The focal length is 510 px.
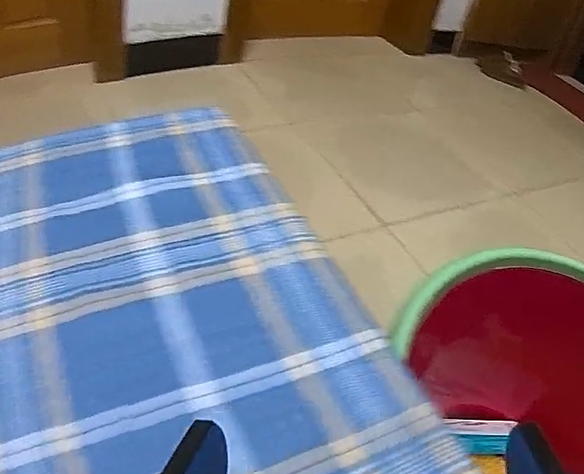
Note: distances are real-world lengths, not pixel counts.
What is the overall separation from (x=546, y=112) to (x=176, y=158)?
2.06 m

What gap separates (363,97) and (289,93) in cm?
26.3

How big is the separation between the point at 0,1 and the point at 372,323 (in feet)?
5.99

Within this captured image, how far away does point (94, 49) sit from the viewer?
5.139ft

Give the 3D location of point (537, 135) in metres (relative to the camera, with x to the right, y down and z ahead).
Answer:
(0.926, -0.414, 1.760)

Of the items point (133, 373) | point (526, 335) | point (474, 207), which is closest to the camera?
point (133, 373)

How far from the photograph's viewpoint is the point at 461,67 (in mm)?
2175

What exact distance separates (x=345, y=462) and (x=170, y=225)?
169 millimetres

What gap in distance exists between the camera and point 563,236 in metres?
1.29

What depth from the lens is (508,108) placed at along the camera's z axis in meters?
1.91

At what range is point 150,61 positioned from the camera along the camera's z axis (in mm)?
1659

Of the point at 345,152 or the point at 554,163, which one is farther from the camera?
the point at 554,163

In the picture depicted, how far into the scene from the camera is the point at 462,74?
2.10 metres

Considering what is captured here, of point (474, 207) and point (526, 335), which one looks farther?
point (474, 207)

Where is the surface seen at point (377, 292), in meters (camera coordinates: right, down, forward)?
(0.177, 0.116, 1.039)

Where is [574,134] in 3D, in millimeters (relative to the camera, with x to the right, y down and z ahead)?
(1165, -467, 1864)

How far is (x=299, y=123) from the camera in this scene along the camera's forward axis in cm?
153.1

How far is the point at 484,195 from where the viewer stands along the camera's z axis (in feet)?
4.53

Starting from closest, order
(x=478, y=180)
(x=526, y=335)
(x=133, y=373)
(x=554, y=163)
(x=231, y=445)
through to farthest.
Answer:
(x=231, y=445) < (x=133, y=373) < (x=526, y=335) < (x=478, y=180) < (x=554, y=163)

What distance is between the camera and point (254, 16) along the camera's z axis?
1.94 metres

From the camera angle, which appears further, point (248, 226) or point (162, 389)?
point (248, 226)

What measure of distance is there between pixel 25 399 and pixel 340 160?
4.144 feet

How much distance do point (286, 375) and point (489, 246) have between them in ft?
3.59
